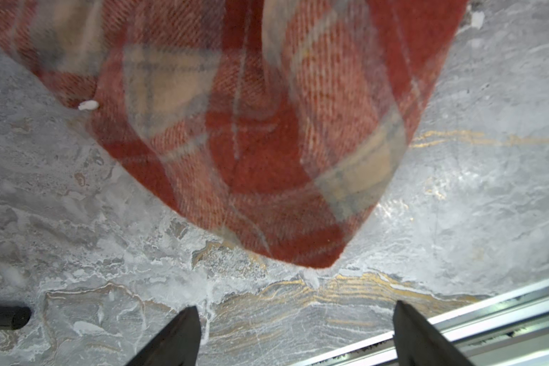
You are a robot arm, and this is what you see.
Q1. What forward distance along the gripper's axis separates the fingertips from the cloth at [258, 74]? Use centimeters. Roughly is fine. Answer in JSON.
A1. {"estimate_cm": 6}

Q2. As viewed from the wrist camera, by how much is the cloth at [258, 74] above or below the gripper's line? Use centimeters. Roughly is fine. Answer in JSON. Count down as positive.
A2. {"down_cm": -8}

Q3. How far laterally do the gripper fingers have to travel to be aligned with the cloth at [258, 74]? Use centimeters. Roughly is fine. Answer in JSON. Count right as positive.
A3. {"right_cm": -2}

